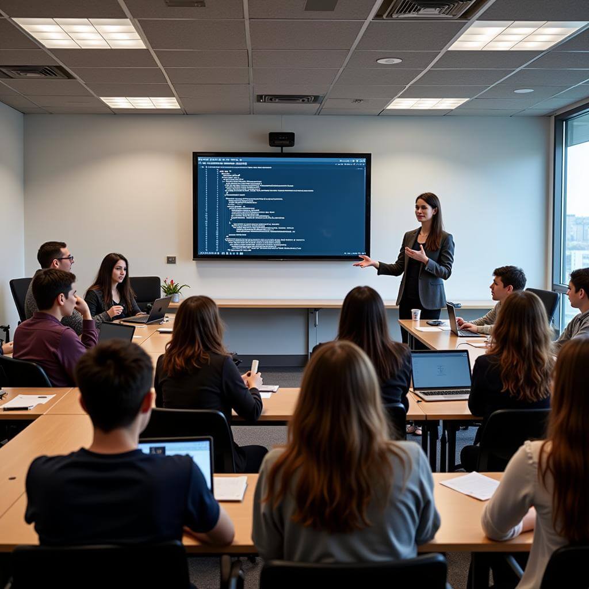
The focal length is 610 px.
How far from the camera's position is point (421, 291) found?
5344 mm

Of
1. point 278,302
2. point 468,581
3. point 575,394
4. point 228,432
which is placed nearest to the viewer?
point 575,394

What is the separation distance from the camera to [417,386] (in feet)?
10.5

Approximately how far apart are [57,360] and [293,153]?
4.28 metres

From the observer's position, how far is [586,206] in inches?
255

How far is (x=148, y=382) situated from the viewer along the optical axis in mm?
1475

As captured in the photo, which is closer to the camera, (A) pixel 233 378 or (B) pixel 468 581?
(B) pixel 468 581

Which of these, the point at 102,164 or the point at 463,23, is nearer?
the point at 463,23

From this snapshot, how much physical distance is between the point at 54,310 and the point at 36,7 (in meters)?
1.86

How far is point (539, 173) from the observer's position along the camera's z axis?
23.7 ft

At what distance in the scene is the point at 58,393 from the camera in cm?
321

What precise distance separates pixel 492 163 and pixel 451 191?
1.90 ft

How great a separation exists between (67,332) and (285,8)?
2.25m

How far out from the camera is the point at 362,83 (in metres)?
5.52

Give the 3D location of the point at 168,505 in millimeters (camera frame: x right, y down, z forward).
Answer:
(-284, 475, 1381)

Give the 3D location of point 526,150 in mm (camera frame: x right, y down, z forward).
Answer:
(2714, -1678, 7184)

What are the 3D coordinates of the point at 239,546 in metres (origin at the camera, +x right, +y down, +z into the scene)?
(-0.15, 0.68, 1.66)

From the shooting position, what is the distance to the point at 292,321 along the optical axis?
7219 mm

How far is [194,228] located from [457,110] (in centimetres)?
321

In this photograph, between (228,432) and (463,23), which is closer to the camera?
(228,432)

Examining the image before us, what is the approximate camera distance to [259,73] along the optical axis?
5156 mm

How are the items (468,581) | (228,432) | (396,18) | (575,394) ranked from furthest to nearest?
1. (396,18)
2. (228,432)
3. (468,581)
4. (575,394)

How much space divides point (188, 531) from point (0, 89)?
543 centimetres
